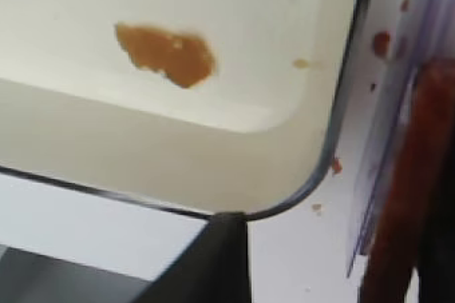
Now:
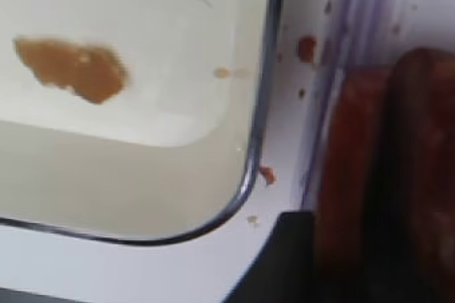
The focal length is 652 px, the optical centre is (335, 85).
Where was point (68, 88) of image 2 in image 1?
[160, 72]
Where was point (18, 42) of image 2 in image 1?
[118, 26]
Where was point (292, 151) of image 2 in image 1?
[360, 142]
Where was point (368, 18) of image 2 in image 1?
[442, 16]
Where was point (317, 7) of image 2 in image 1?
[394, 5]
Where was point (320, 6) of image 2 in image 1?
[396, 4]
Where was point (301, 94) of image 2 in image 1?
[373, 87]
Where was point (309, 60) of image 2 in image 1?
[383, 55]
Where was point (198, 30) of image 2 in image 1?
[283, 22]
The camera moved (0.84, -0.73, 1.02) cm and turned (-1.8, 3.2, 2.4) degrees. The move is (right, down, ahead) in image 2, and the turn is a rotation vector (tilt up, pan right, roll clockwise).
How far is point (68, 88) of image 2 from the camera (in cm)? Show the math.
Match in image 1: (160, 72)
Lens distortion: small
With the camera's turn undone = (160, 72) rotated by (1.8, -3.2, -2.4) degrees = (119, 59)
Parallax in x = 119 - 68 = 51 px
Pixels from centre = 119 - 335 = -216 px
Depth = (focal length * move right - pixels from centre * move ahead) / parallax = (652 * 0.84 - (-216) * 1.02) / 51 = (547.68 - (-220.32)) / 51 = 768 / 51 = 15.1 cm
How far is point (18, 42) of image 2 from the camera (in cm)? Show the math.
Match in image 1: (118, 26)
Lens distortion: small
With the camera's turn undone = (118, 26) rotated by (1.8, -3.2, -2.4) degrees = (73, 14)
Parallax in x = 73 - 18 = 55 px
Pixels from centre = 73 - 335 = -262 px
Depth = (focal length * move right - pixels from centre * move ahead) / parallax = (652 * 0.84 - (-262) * 1.02) / 55 = (547.68 - (-267.24)) / 55 = 814.92 / 55 = 14.8 cm
